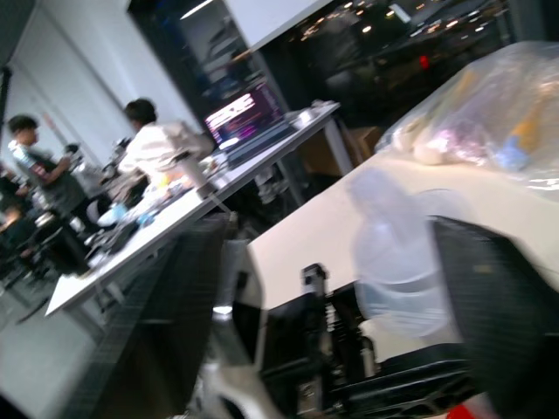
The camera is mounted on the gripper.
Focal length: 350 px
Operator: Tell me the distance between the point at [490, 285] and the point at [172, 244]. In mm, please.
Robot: ~70 millimetres
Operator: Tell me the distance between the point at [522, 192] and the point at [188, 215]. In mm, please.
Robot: ~1147 millimetres
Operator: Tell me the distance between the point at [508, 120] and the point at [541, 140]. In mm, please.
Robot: ~63 millimetres
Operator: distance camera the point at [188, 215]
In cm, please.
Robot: ~137.5 centimetres
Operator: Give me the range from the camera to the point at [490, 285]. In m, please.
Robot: ~0.073 metres
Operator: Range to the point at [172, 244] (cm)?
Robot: ~8.0 centimetres
